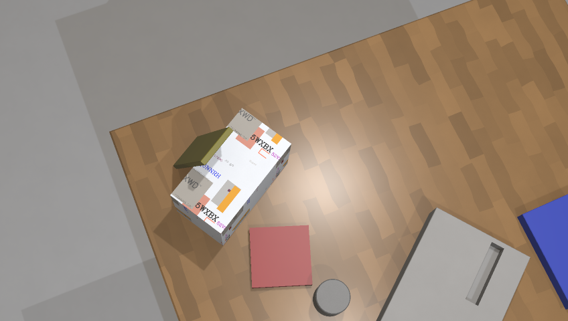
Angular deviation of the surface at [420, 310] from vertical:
90°
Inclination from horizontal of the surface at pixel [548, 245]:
0°
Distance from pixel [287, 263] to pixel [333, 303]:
70 millimetres
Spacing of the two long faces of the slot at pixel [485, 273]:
15 millimetres
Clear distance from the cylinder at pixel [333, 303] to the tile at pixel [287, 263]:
6 millimetres
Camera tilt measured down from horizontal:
74°
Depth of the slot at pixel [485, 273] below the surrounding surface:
14 millimetres
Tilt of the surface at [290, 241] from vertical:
90°
